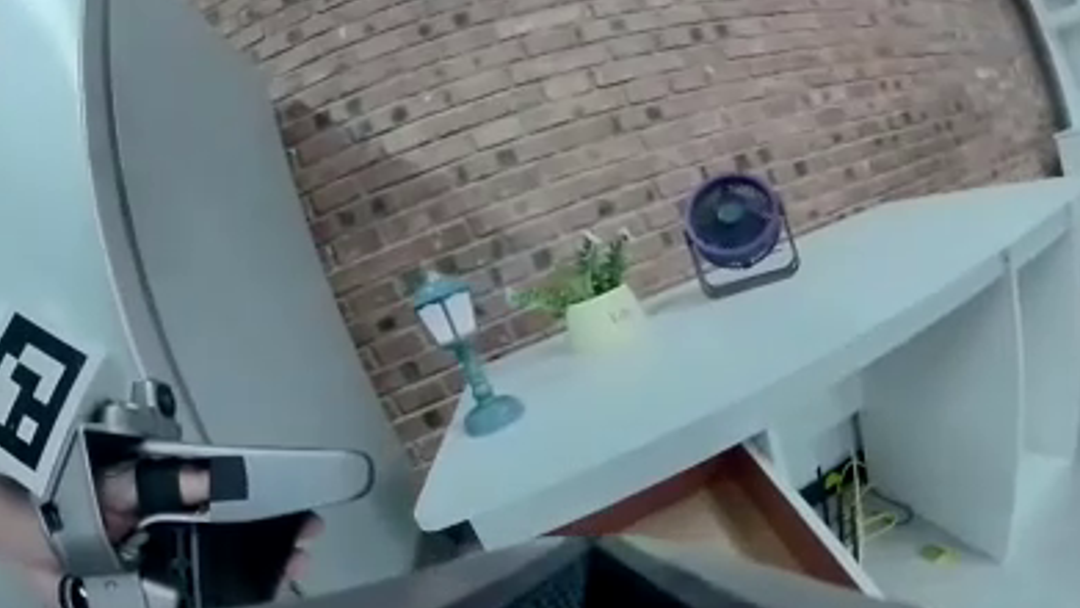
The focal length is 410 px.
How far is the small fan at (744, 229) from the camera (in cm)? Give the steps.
Physical size: about 15.7 cm
Endpoints: (688, 248), (785, 216)
Size in pixels = sqrt((785 - 688)^2 + (248 - 216)^2) = 102 px
Depth = focal length * physical size / size in pixels = 410 * 15.7 / 102 = 63.1 cm
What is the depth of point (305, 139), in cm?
73.8
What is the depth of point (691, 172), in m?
0.924
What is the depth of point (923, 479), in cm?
80.2
